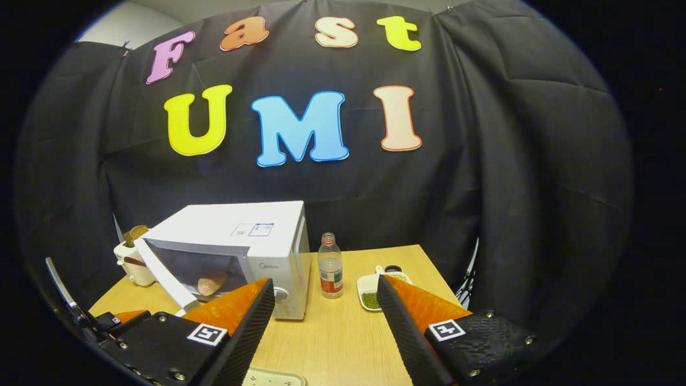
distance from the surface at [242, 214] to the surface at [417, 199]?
~640 mm
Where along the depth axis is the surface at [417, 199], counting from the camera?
I'd say 800 mm.
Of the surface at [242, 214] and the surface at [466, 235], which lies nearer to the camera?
The surface at [242, 214] is nearer the lens.
